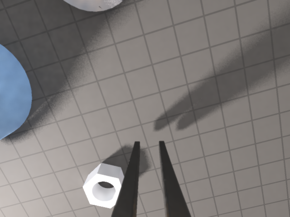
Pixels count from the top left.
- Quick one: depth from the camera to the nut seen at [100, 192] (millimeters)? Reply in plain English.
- The distance between the lens and the nut seen at [100, 192] is 143 mm.
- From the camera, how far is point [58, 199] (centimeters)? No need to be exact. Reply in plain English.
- Along the camera's viewing axis, point [58, 199] is 15 cm out.
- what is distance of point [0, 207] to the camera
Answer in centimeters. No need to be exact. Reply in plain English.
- Point [0, 207] is at a depth of 15 cm.
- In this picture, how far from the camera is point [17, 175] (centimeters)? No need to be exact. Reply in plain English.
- The camera is separated from point [17, 175] by 15 cm.
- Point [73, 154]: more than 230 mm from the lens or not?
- no
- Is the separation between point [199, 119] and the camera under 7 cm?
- no
